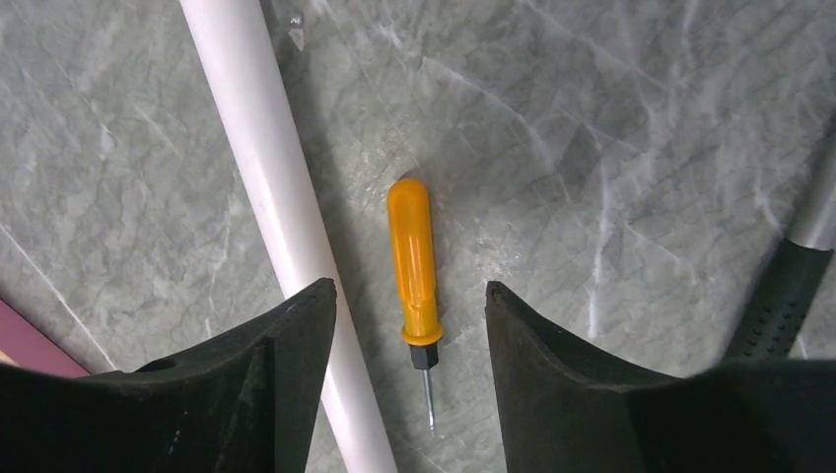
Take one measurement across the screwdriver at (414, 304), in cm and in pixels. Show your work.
Real size ≈ 1.4 cm
Edges: (402, 306), (435, 302)
Size in the image = √((435 - 402)² + (306 - 302)²) = 33 px
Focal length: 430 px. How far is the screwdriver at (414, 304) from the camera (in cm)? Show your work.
Depth = focal length · real size / size in the image = 430 · 1.4 / 33 = 18.2 cm
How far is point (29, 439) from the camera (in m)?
0.039
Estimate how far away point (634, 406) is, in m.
0.045
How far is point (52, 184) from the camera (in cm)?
21.0
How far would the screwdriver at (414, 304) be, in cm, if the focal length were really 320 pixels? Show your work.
Depth = focal length · real size / size in the image = 320 · 1.4 / 33 = 13.6 cm
